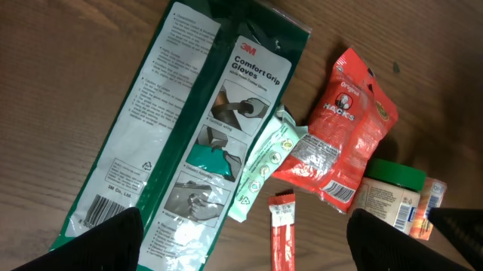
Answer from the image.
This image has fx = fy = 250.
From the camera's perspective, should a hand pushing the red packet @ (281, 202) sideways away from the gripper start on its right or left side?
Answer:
left
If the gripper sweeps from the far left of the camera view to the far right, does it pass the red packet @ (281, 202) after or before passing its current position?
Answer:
after
